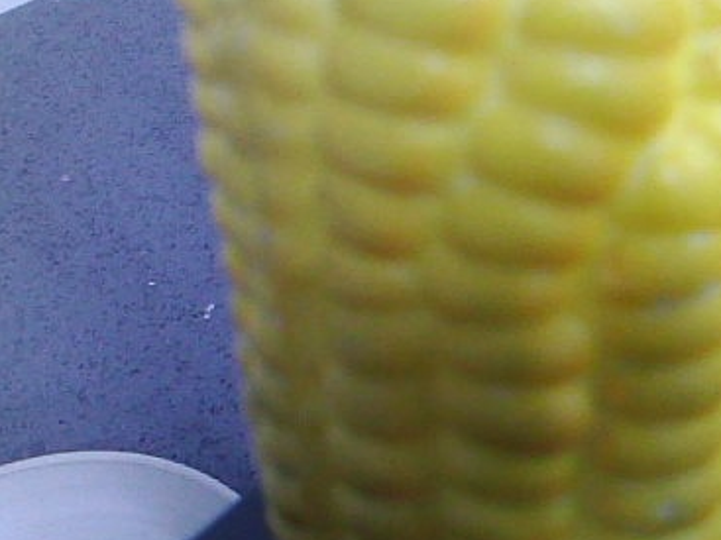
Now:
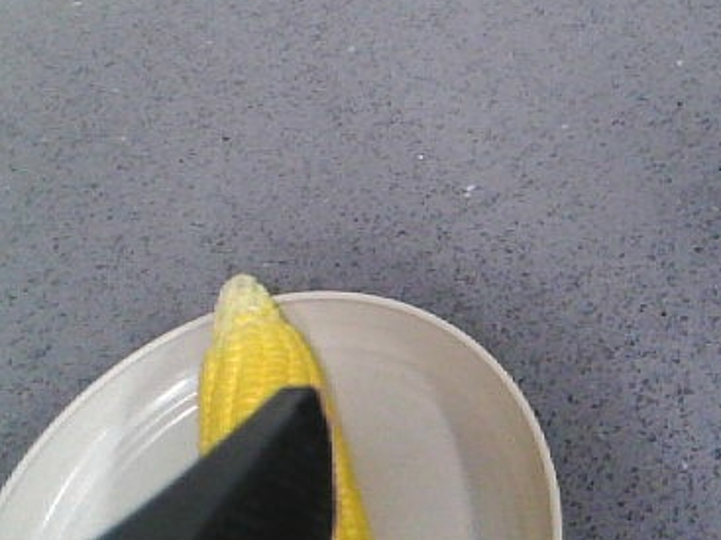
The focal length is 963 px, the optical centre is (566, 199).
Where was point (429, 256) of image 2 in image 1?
[167, 392]
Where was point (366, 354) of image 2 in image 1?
[97, 518]
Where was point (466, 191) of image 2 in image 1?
[205, 312]
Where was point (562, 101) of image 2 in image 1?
hidden
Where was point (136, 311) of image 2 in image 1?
out of view
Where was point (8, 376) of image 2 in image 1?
out of view
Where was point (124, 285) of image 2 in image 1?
out of view
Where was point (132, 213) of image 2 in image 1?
out of view
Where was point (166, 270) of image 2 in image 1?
out of view
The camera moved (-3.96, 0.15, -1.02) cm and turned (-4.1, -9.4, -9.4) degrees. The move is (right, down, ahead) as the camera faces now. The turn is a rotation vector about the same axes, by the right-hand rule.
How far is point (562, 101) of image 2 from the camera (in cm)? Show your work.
Same point in image 1: hidden, so can't triangulate
Estimated depth: about 45.4 cm
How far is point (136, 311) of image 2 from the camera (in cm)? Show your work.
Same point in image 1: out of view, so can't triangulate
Estimated depth: about 40.7 cm
